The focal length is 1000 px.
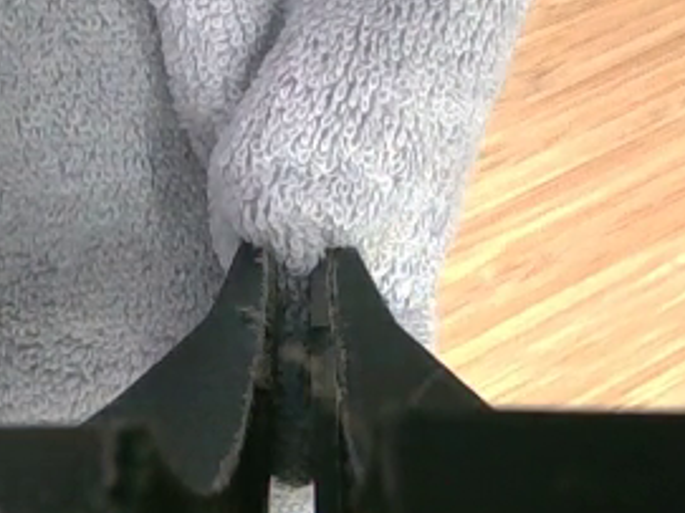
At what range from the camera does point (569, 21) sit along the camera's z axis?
183mm

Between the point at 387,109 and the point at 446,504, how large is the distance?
10.4cm

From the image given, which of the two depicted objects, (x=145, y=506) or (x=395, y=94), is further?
(x=395, y=94)

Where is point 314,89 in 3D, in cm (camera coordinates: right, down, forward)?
(-0.4, -2.3, 13.3)

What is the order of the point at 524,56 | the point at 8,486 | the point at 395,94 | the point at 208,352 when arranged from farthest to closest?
the point at 524,56, the point at 395,94, the point at 208,352, the point at 8,486

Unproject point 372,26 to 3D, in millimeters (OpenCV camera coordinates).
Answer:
(4, -31, 132)

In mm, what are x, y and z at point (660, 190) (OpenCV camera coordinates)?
(64, -14, 201)

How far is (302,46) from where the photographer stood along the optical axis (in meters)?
0.133

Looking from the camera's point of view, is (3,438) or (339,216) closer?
(3,438)

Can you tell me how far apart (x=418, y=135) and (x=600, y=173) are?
2.68 inches

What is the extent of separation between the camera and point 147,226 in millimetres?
152

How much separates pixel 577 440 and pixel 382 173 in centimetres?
10.4

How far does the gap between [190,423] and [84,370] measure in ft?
0.255

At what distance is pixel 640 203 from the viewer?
0.656 ft

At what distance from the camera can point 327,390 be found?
0.307 feet

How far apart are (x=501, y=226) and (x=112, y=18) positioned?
0.084 meters

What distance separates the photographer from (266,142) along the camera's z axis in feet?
0.436

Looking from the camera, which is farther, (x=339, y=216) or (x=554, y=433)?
(x=339, y=216)

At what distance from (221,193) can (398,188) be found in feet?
0.081

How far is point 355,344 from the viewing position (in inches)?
4.06

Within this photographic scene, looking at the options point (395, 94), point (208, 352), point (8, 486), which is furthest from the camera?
point (395, 94)

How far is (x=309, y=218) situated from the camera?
135mm

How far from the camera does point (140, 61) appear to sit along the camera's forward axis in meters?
0.144
